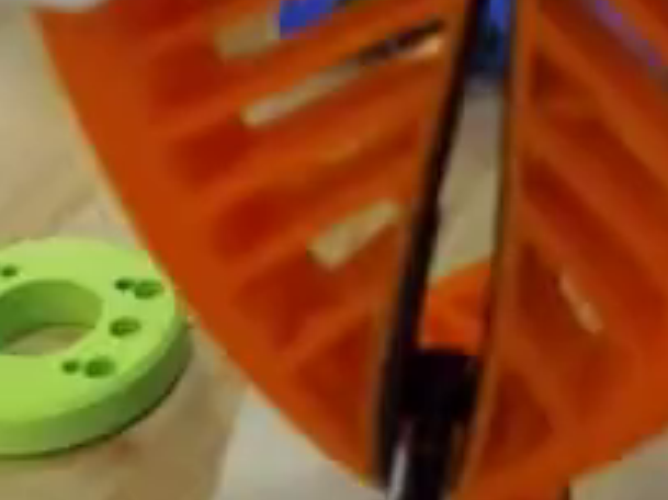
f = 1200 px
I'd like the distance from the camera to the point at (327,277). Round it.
14 centimetres.

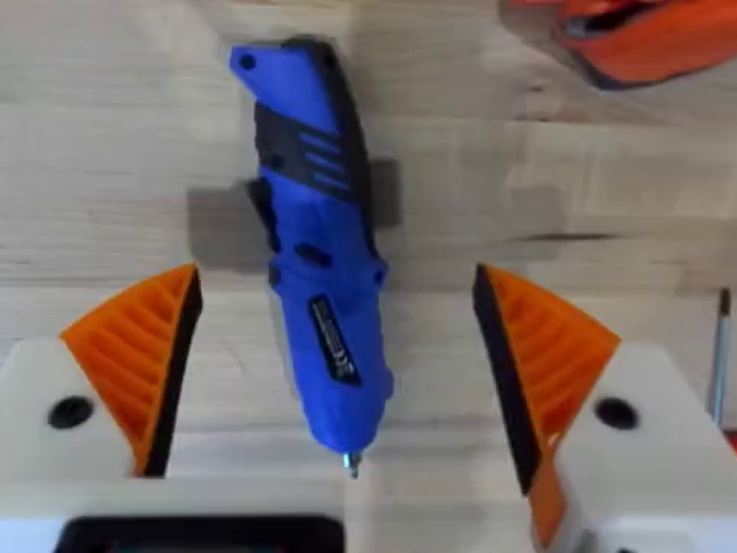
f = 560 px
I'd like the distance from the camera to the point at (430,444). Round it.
34 centimetres.

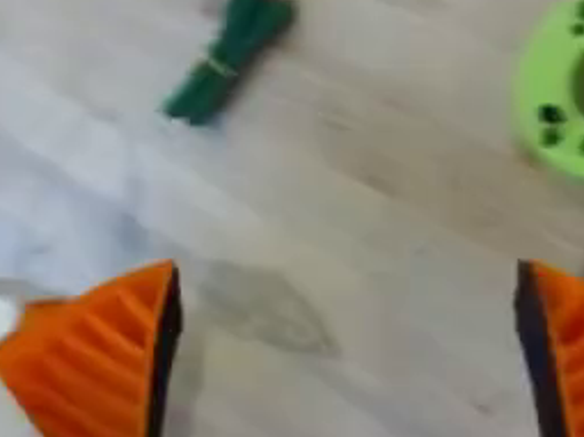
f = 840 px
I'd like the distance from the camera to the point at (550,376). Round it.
18 centimetres.

